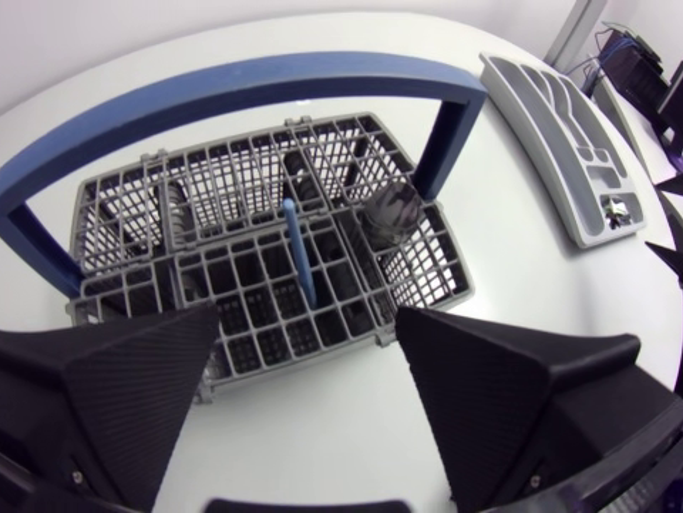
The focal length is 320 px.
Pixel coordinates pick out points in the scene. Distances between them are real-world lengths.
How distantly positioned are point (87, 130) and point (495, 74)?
0.548 metres

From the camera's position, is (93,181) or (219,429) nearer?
(93,181)

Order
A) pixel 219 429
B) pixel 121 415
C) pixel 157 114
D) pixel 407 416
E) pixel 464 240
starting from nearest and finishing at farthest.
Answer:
pixel 121 415 < pixel 157 114 < pixel 219 429 < pixel 407 416 < pixel 464 240

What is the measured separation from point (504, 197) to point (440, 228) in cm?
24.1

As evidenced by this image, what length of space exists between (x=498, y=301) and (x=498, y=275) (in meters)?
0.029

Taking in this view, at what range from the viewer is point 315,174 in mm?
190

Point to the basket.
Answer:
[150, 214]

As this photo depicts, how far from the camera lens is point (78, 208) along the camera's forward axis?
0.497ft

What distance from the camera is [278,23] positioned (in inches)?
18.39

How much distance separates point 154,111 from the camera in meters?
0.070

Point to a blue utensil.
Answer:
(298, 255)

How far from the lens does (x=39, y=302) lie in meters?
0.219

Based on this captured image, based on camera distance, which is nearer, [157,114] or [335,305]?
[157,114]

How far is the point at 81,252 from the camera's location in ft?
0.468

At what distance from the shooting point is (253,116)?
1.173ft

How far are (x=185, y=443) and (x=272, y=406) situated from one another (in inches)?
3.22

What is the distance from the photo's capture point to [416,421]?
25.3 centimetres

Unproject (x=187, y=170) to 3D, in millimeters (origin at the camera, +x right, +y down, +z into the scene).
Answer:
(-94, -52, 176)

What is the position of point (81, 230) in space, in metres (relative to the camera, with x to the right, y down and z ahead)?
(-0.154, -0.013, 0.146)
